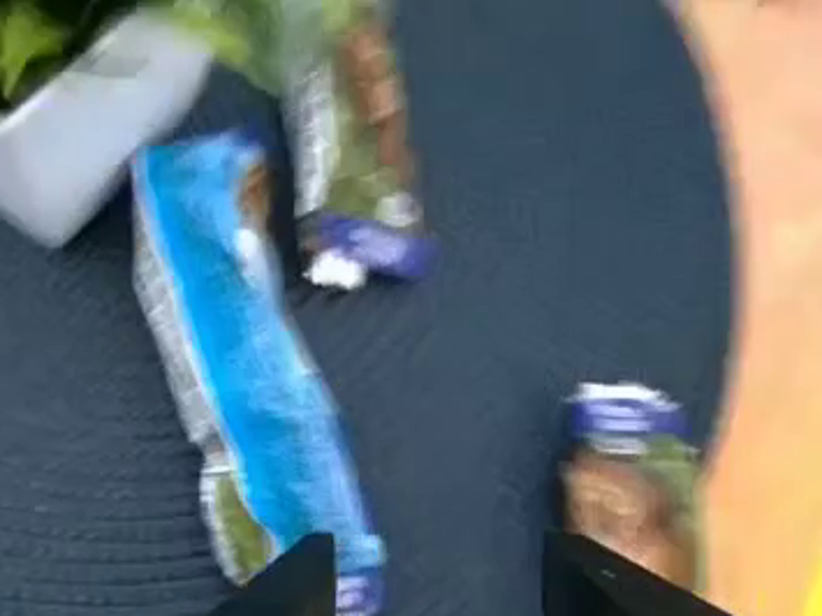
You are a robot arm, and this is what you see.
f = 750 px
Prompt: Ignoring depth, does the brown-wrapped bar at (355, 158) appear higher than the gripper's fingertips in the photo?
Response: yes

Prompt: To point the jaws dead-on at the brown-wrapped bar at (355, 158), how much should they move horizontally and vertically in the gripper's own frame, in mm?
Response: left 13 mm, up 53 mm

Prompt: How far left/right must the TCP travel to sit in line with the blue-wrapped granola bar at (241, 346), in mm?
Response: left 40 mm

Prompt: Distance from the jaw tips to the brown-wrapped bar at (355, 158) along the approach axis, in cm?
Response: 11.5 cm

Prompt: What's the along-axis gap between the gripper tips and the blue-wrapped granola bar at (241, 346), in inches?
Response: 3.0 in

